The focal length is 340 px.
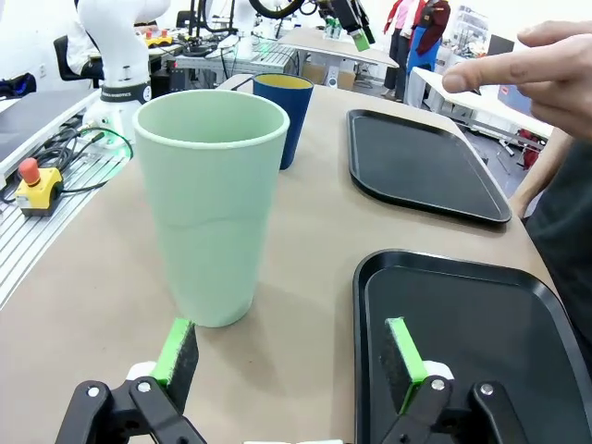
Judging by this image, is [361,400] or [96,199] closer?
[361,400]

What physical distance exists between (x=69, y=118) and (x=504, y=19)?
5.145 meters

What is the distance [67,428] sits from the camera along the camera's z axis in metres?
0.061

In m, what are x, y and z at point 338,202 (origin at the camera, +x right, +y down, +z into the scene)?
(0.051, -0.035, 0.414)

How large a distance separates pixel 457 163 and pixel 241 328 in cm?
51.0

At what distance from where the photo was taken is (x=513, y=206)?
21.69 inches

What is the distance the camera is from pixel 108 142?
2.170ft

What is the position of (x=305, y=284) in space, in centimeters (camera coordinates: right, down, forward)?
(0.8, 5.0, 30.5)

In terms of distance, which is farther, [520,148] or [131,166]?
[520,148]

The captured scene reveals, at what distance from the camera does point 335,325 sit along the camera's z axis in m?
0.275

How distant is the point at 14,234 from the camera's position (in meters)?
0.454

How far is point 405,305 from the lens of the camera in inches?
11.68

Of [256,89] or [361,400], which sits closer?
[361,400]

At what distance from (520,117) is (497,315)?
4.353 feet

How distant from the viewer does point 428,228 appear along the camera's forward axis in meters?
0.403

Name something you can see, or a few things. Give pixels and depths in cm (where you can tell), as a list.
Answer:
- tumbler (212, 203): 16.7 cm
- mug (294, 109)

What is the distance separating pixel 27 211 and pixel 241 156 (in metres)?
0.581

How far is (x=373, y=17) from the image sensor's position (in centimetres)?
367.7
